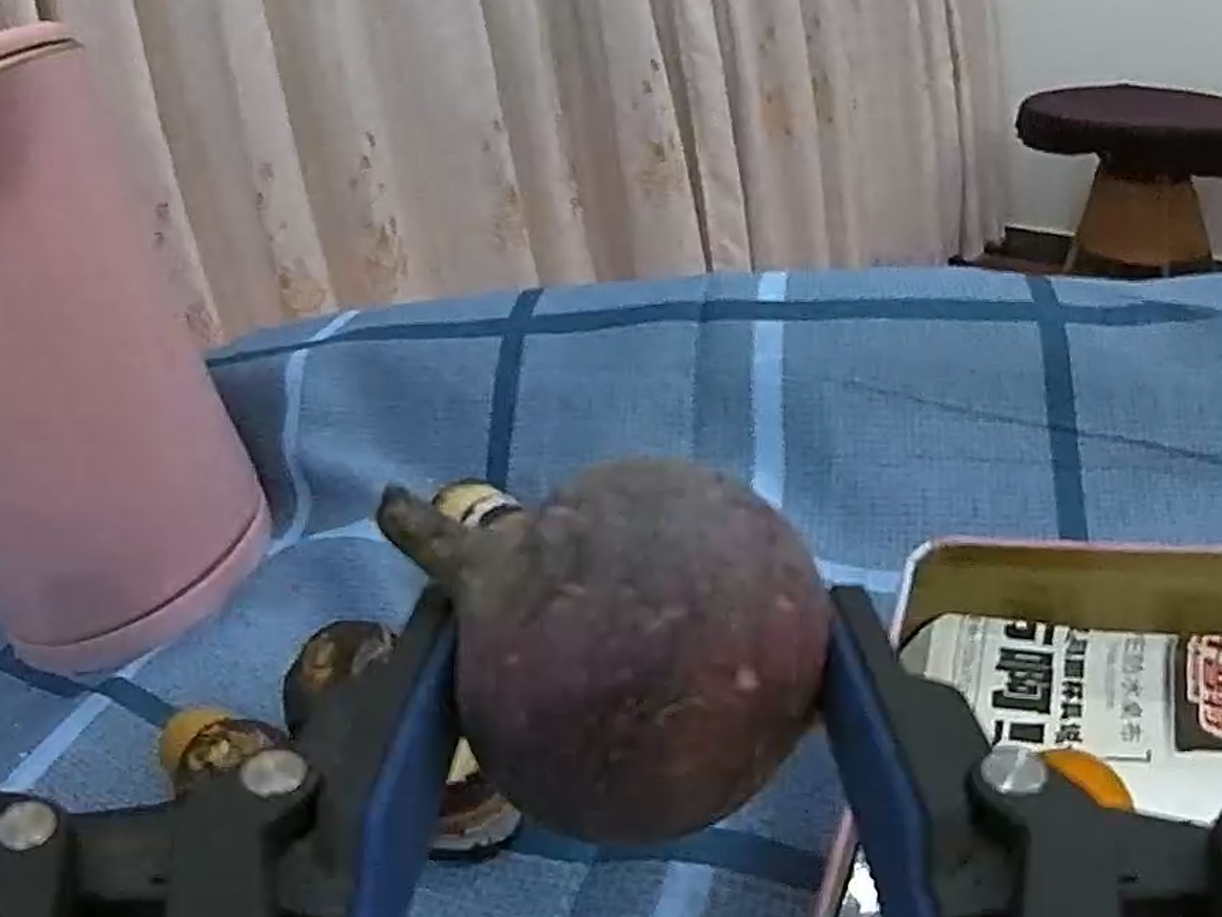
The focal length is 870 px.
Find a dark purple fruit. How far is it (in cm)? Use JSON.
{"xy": [644, 624], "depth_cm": 9.0}
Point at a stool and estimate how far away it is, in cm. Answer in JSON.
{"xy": [1147, 138], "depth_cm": 160.2}
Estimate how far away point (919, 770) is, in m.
0.079
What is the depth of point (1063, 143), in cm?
173.2
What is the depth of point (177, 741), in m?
0.210
